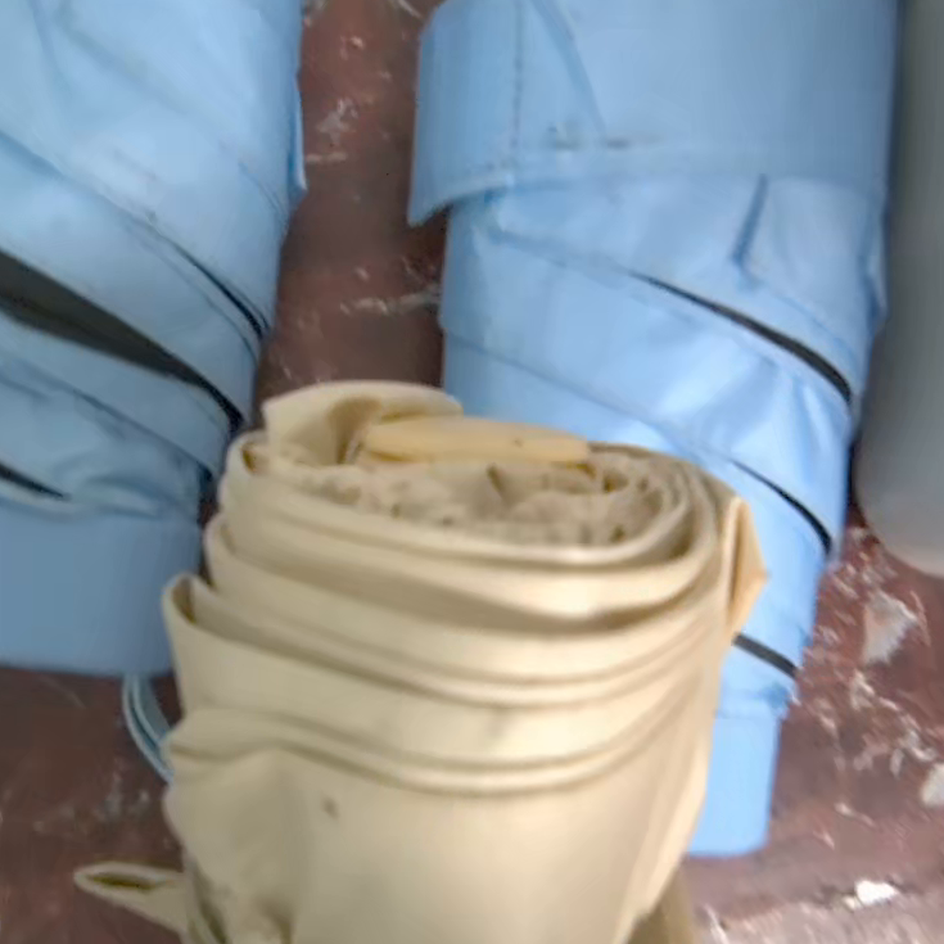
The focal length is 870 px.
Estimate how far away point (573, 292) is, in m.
0.130
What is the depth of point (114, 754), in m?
0.155
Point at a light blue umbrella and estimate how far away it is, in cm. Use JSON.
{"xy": [663, 46], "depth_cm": 12.5}
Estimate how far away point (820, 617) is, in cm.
17.0
